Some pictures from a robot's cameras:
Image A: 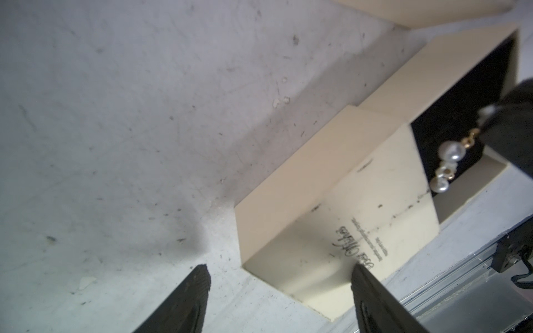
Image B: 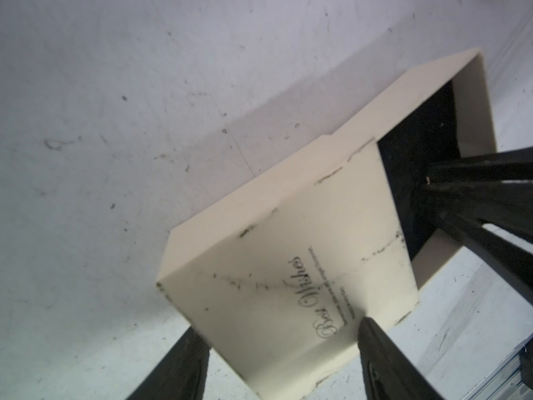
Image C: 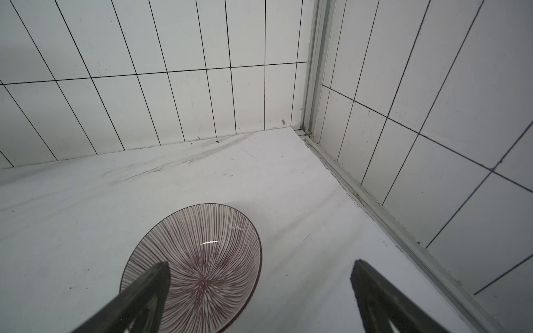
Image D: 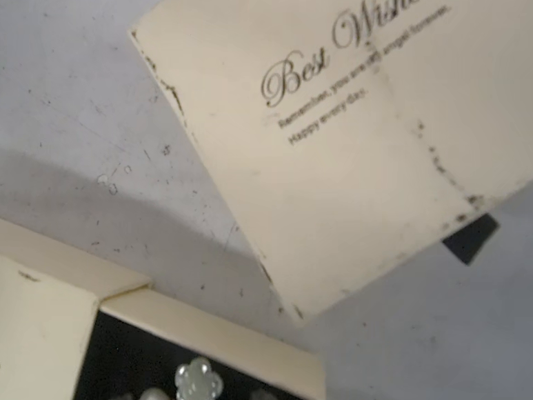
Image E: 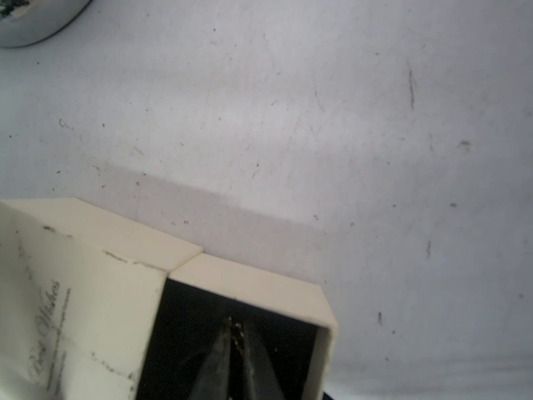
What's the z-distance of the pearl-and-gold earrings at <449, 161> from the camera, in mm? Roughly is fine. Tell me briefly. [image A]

Looks like 85 millimetres.

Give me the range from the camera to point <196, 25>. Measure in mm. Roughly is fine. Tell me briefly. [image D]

About 109 millimetres.

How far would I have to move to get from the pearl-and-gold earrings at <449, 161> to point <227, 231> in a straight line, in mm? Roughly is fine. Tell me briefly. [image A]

113 millimetres

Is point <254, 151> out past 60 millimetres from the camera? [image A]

yes

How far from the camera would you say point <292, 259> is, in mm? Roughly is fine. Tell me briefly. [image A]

Around 77 millimetres.

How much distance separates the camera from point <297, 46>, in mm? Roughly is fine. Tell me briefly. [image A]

Looks like 74 millimetres.

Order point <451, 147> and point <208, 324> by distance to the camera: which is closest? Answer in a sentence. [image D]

Point <451, 147> is nearer.

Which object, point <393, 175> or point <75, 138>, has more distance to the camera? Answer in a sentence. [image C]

I'd go with point <75, 138>.

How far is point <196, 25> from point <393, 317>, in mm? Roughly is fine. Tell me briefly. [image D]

Close to 88 millimetres.

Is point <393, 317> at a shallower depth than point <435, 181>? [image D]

no

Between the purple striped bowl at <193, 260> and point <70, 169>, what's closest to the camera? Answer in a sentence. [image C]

I'd say the purple striped bowl at <193, 260>.

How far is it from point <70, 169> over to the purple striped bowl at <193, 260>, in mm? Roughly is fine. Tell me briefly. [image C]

Around 352 millimetres, point to point.

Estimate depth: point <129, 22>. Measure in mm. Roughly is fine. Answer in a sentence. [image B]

That's 72 millimetres.

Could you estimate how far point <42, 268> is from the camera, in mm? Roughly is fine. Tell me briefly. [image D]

About 116 millimetres from the camera.

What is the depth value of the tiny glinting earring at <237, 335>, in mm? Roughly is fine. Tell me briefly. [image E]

Looks like 93 millimetres.

